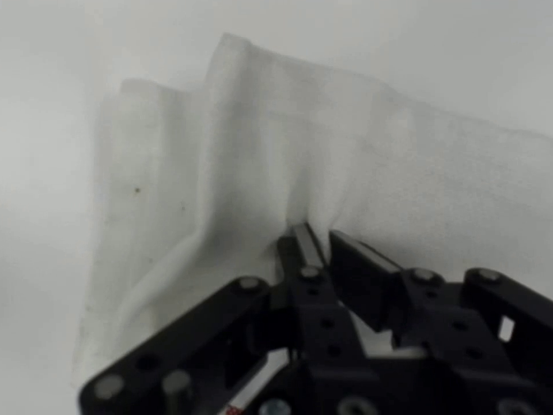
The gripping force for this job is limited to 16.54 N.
What's the spatial distance between the cloth near (437, 191) and pixel (400, 221)? Tell me briefly. Close to 1.8 cm.
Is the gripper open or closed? Mostly closed
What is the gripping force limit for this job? The gripping force limit is 16.54 N.
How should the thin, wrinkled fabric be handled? Grip it gently and lift it slowly so it doesn't snag or tear.
Can you tell if the cloth near (437, 191) is more than 30 cm away from the camera? (Y/N) N
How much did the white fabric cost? I can't tell its price from the photo.
